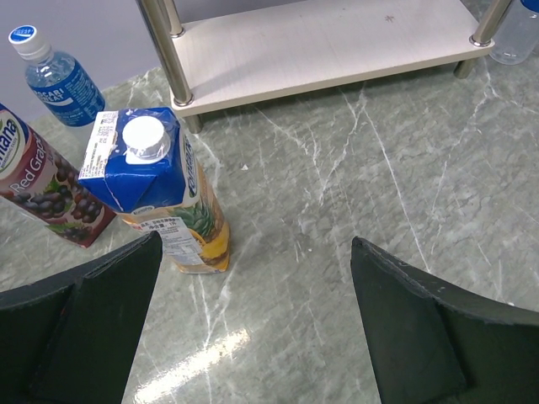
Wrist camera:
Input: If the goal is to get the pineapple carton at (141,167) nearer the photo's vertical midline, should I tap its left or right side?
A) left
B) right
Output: A
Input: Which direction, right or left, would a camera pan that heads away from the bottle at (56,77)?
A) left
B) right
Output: B
